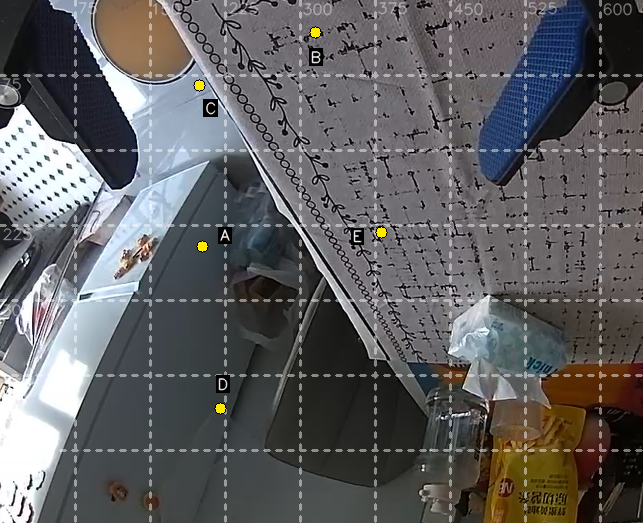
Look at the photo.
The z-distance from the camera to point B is 0.30 m.
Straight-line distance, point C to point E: 1.03 m.
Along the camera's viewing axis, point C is 1.24 m out.
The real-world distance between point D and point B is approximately 1.28 m.
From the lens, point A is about 1.38 m away.
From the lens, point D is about 1.35 m away.
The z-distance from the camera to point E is 0.47 m.
